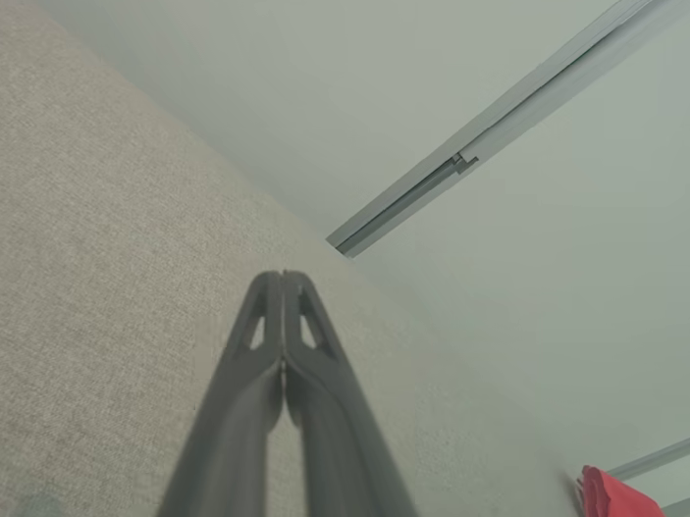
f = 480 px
Prompt: please estimate depth for point (508, 473)
1) 113 mm
2) 231 mm
3) 470 mm
Response: 3

Prompt: please estimate depth for point (244, 48)
1) 595 mm
2) 293 mm
Response: 1

Prompt: please estimate depth for point (642, 329)
1) 1416 mm
2) 644 mm
3) 435 mm
4) 955 mm
Response: 4

Prompt: please estimate depth for point (280, 122)
1) 666 mm
2) 387 mm
Response: 1

Prompt: please estimate depth for point (233, 14)
1) 276 mm
2) 65 mm
3) 566 mm
4) 134 mm
Response: 3

Prompt: please estimate depth for point (550, 371)
1) 1025 mm
2) 471 mm
3) 217 mm
Response: 1

